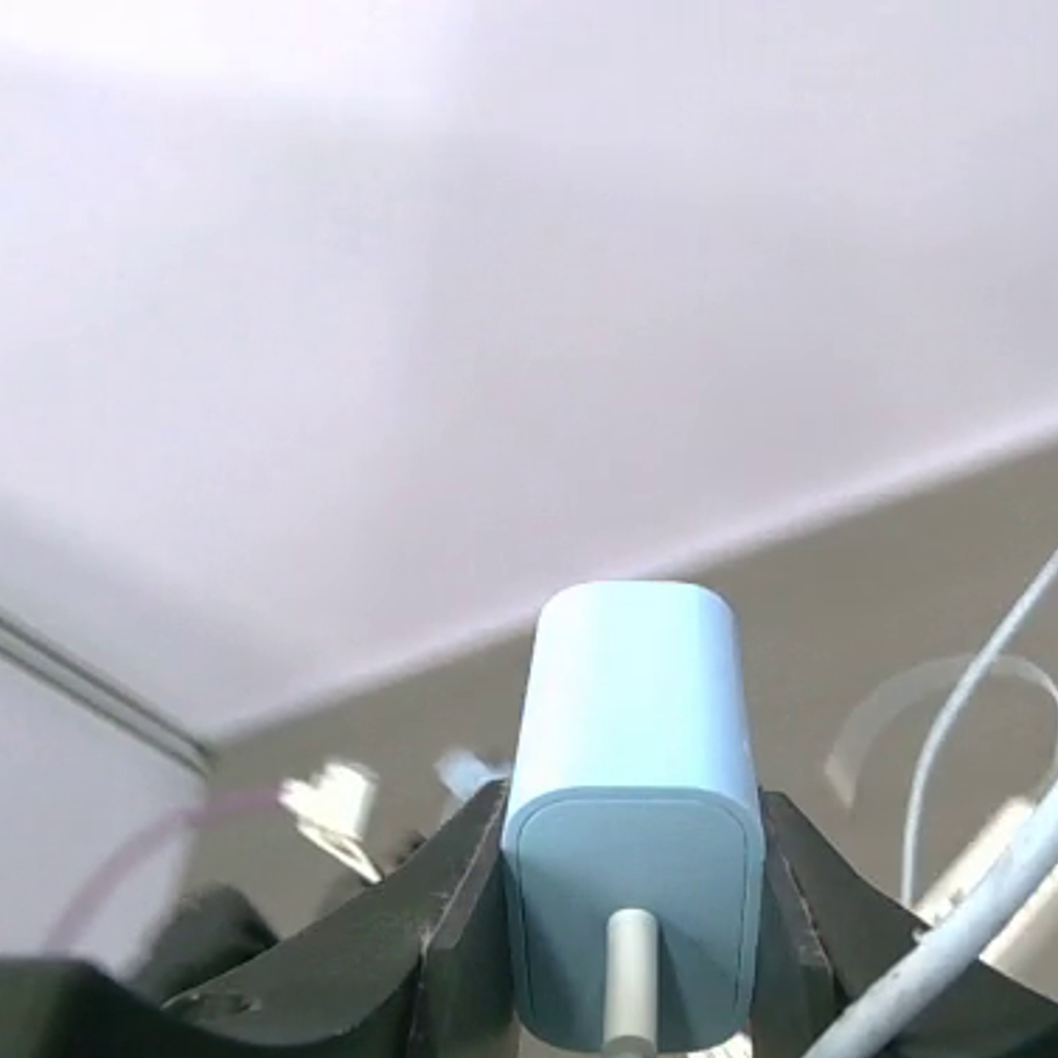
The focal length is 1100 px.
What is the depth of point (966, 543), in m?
0.748
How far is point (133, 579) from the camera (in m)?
0.966
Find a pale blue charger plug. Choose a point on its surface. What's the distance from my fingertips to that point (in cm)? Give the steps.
Where the fingertips would meet: pixel (637, 805), depth: about 14.9 cm
Pale blue charger plug: pixel (632, 812), depth: about 11.5 cm
Forward = object depth - fingertip depth = 11.5 - 14.9 = -3.4 cm
Right of the fingertips: about 0.0 cm
Down from the fingertips: about -0.3 cm
Distance = sqrt(forward^2 + right^2 + down^2) = sqrt((-3.4)^2 + 0.0^2 + (-0.3)^2) = 3.4 cm
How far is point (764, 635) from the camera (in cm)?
79.6
